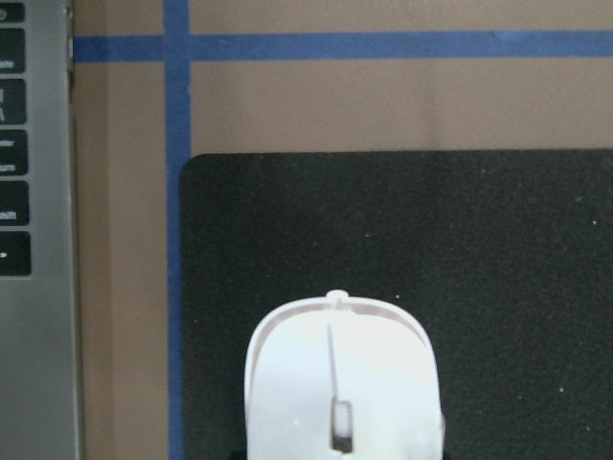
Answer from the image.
Of the white mouse seen at (x=340, y=382) and the spot at (x=28, y=98), is the latter farther from the camera? Write 1 for yes and 0 for no.
1
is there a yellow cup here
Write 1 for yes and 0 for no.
0
